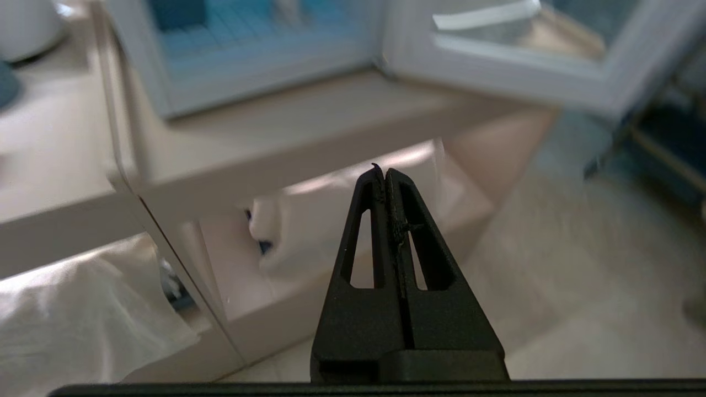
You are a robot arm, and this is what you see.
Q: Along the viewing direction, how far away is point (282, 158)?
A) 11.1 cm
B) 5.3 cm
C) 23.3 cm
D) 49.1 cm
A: D
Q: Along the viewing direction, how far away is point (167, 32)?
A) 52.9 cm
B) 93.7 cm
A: A
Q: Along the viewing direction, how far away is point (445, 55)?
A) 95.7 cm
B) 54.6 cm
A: B
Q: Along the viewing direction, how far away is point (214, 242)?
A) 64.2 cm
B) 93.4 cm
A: B
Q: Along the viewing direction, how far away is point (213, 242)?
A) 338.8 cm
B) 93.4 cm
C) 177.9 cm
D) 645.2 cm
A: B
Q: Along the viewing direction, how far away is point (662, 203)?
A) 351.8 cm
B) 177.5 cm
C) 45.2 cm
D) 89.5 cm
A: B
